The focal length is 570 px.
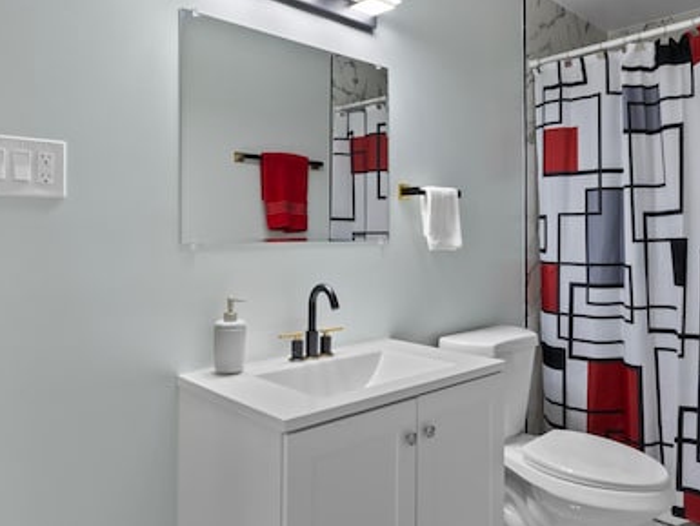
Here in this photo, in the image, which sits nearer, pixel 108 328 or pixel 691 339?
pixel 108 328

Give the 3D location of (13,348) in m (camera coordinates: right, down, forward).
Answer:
(-0.72, 0.18, 1.28)

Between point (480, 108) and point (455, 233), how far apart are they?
603 mm

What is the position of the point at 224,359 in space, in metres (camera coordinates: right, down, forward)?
(-0.32, 0.25, 1.49)

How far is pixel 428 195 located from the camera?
2065 millimetres

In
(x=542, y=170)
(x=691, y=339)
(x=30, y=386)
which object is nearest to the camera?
(x=30, y=386)

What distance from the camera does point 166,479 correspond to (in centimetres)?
150

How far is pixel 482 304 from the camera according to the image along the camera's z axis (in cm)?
239

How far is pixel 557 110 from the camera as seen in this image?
8.27 ft

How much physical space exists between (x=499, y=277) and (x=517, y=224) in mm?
271

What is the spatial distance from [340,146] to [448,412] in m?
0.89

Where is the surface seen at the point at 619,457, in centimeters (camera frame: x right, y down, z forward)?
(92, 67, 192)

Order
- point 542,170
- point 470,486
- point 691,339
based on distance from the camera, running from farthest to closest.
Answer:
1. point 542,170
2. point 691,339
3. point 470,486

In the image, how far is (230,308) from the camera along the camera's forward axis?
152cm

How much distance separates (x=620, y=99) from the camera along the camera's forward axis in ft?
7.76

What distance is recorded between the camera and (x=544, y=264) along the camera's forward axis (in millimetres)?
2618

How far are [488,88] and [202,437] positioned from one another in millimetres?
1775

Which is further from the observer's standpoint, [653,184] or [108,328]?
[653,184]

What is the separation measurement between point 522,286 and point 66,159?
6.36 feet

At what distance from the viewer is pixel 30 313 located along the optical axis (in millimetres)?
1296

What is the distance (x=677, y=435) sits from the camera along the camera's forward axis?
88.1 inches

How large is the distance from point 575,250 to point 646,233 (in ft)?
0.98

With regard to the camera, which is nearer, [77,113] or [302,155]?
[77,113]
